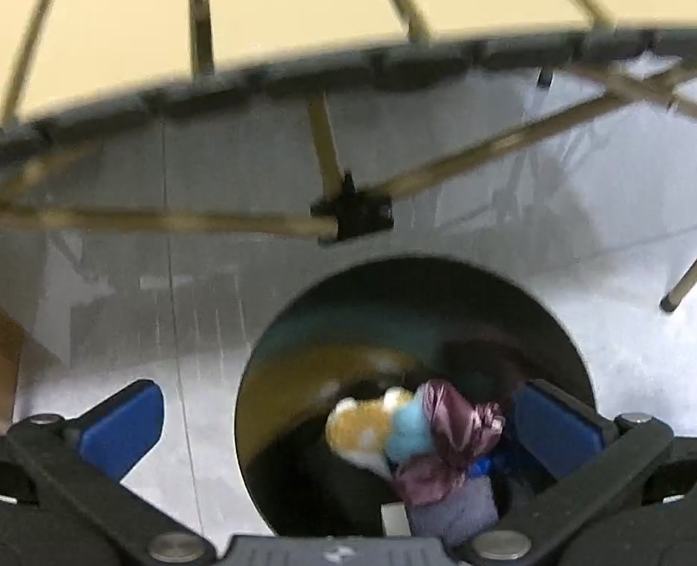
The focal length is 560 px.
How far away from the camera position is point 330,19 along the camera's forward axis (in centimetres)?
14.5

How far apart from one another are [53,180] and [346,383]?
0.57 metres

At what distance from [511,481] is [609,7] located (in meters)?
0.41

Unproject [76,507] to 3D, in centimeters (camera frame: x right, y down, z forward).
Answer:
(-3.8, 3.3, 6.8)

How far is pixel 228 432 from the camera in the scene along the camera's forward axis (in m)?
0.59

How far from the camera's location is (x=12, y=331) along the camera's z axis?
0.62 metres

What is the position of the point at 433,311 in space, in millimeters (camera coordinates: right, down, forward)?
(66, 23, 426)

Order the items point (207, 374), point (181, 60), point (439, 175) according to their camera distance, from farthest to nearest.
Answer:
point (207, 374) → point (439, 175) → point (181, 60)

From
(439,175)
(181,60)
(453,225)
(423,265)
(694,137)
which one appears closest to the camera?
(181,60)

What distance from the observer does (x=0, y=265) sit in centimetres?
69.9

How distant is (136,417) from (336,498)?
1.250 feet

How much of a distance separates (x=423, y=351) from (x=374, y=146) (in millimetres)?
384

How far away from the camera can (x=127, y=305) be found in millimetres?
666

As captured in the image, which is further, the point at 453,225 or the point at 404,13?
the point at 453,225

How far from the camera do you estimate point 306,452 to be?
50.3cm

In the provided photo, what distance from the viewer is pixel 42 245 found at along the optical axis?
713 millimetres

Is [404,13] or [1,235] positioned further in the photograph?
[1,235]

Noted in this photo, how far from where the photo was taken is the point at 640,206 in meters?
0.72

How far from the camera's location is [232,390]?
24.04 inches

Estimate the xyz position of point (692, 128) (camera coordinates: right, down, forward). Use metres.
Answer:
(0.594, -0.256, 0.796)

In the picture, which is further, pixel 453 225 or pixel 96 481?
pixel 453 225

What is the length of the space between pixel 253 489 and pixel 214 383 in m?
0.33

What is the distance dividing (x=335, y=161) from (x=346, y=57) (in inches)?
8.32
